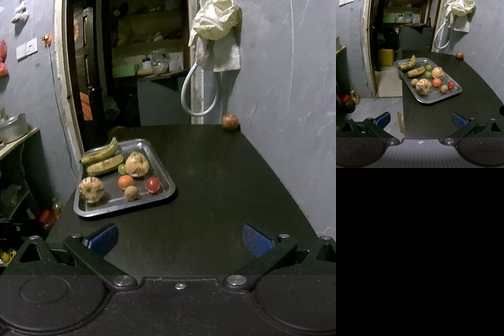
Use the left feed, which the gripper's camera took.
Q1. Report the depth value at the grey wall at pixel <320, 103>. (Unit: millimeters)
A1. 240 mm

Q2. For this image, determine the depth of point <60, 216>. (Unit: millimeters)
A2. 336 mm

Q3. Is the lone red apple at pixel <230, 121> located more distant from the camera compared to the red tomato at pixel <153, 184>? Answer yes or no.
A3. yes

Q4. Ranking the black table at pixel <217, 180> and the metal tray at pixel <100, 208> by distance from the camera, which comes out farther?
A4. the black table

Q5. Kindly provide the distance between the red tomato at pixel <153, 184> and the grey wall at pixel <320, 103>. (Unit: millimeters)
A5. 347 mm

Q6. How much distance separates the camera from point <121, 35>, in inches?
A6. 70.1 in

